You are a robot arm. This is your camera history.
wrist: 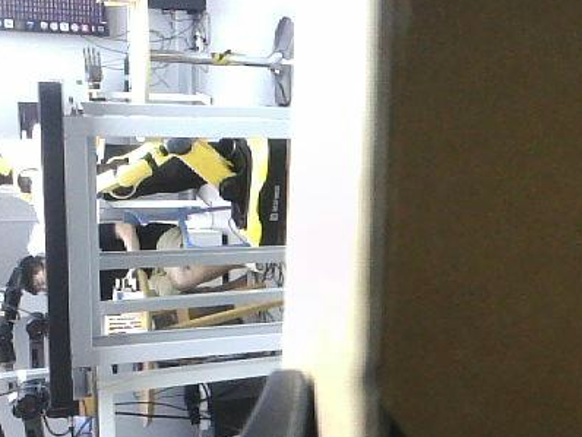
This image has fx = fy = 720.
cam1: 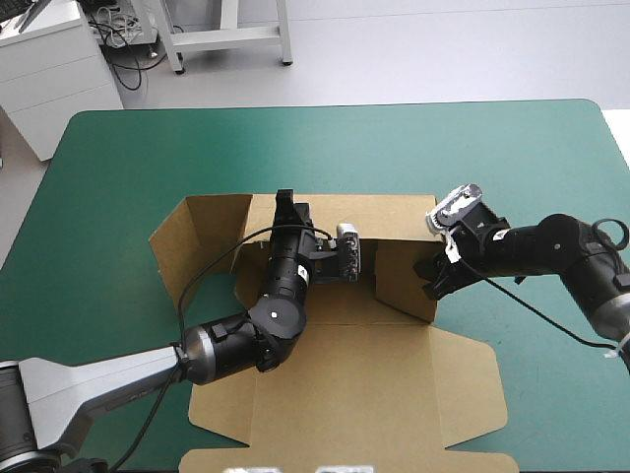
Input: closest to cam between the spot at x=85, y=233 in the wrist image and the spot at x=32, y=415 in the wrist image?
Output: The spot at x=85, y=233 in the wrist image
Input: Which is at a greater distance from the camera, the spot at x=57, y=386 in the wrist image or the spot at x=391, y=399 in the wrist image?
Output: The spot at x=57, y=386 in the wrist image
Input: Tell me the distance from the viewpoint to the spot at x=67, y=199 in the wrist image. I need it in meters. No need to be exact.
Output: Roughly 2.6 m
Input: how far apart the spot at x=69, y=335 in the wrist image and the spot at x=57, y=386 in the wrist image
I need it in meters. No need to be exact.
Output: Roughly 0.3 m
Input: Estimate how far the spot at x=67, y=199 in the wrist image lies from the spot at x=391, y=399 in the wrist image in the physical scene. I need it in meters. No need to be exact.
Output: Roughly 2.6 m
